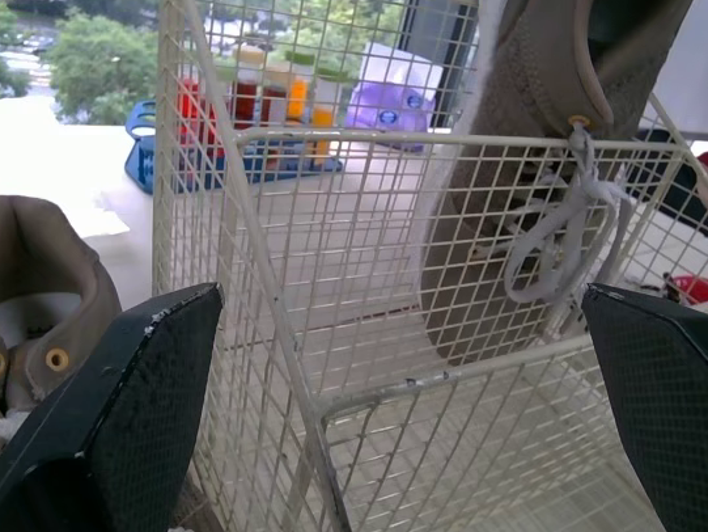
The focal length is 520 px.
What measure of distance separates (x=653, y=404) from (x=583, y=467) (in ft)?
0.798

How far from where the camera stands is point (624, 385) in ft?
0.280

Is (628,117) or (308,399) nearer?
(308,399)

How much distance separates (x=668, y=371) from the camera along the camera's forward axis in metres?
0.073

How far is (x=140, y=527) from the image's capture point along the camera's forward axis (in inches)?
2.57

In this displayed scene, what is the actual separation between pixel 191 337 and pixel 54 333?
151 millimetres

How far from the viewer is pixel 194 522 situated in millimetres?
216

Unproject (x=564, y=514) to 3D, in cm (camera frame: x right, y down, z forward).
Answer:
(10.7, 12.6, 26.1)

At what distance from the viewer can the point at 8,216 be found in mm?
226

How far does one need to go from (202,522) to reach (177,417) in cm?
16.8

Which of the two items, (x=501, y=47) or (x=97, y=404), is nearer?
(x=97, y=404)

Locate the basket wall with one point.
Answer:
(326,338)

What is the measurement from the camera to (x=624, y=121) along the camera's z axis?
0.210 m

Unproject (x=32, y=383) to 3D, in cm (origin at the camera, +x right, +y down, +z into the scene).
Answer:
(-11.8, 4.3, 18.9)

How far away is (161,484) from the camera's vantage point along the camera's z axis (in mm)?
71

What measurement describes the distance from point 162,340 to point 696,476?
7.4 cm

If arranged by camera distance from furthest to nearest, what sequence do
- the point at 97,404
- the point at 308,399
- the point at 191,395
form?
1. the point at 308,399
2. the point at 191,395
3. the point at 97,404

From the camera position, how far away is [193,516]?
8.59 inches
